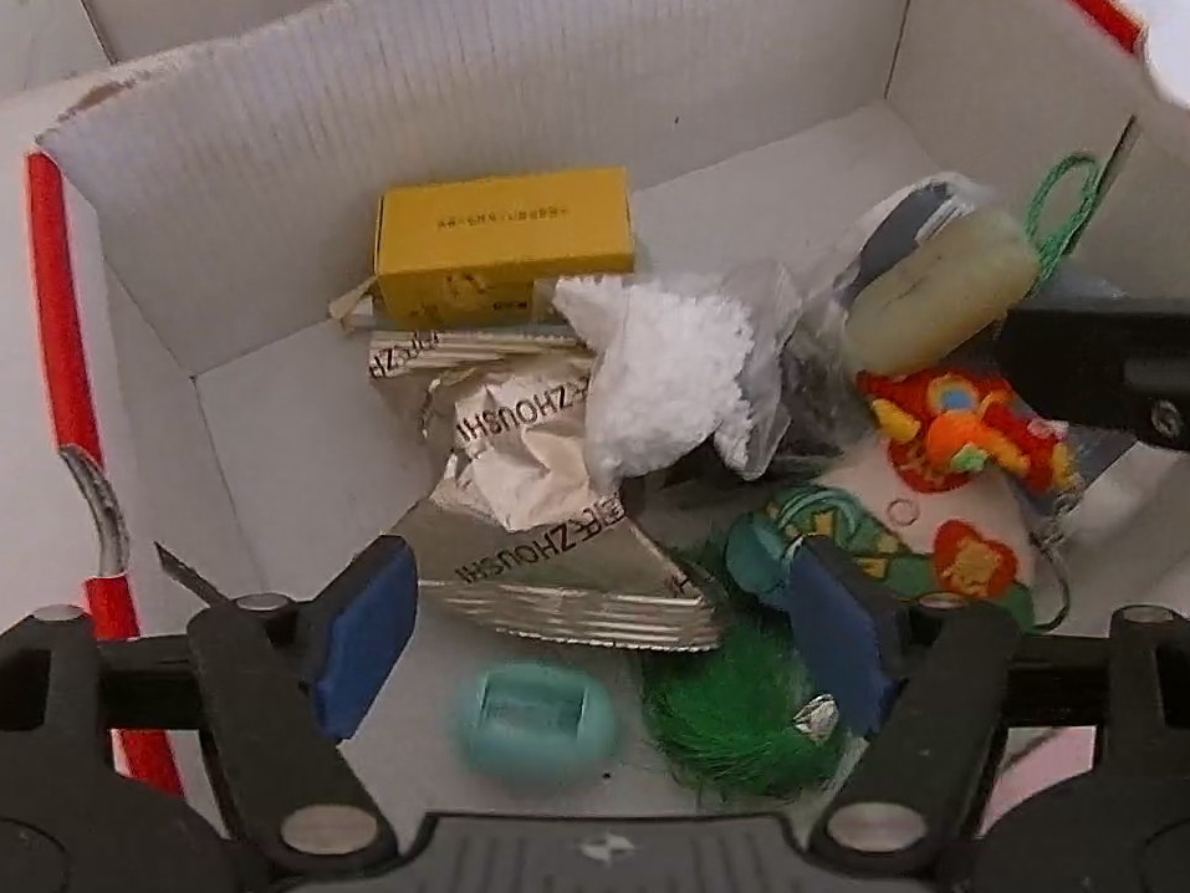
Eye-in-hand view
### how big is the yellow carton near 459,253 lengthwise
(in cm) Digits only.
7.0

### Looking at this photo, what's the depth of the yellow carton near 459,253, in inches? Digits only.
9.7

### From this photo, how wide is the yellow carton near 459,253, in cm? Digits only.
4.1

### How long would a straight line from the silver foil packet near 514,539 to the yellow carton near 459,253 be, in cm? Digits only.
8.0

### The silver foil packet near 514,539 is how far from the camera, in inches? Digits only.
8.3

